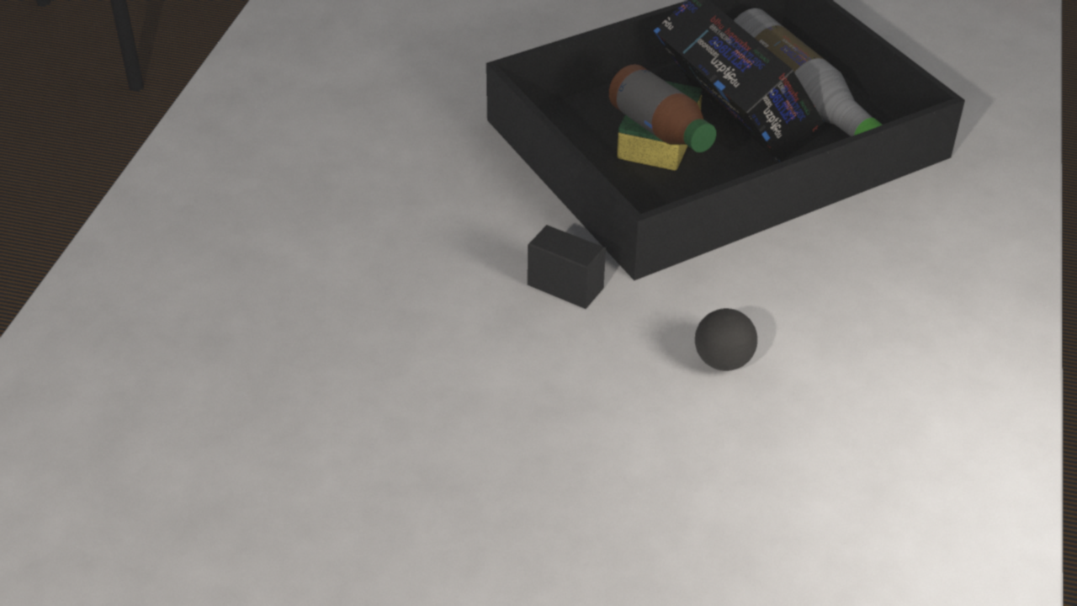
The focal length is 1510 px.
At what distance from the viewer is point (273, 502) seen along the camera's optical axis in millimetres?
1254

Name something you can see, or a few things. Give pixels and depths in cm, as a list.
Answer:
- block (565, 266): 140.6 cm

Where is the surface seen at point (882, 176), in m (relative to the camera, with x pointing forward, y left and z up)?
(1.563, -0.356, 0.131)

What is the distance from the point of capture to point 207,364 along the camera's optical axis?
1.372 meters

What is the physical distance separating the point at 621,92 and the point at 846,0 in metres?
0.434

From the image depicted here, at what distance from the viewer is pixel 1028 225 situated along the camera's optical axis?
5.003 ft

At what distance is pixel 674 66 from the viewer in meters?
1.722

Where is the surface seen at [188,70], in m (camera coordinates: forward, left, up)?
(2.862, 0.665, 0.442)

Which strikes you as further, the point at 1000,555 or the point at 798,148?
the point at 798,148

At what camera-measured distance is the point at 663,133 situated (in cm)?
150.3

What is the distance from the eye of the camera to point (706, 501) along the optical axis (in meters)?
1.259

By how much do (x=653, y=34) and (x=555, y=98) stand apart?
13.3 cm

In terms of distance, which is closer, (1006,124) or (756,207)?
(756,207)

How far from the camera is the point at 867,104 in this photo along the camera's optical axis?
1671mm

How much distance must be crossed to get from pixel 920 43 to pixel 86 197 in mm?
1474

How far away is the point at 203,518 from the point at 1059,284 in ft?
2.737

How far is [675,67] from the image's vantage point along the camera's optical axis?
5.646ft
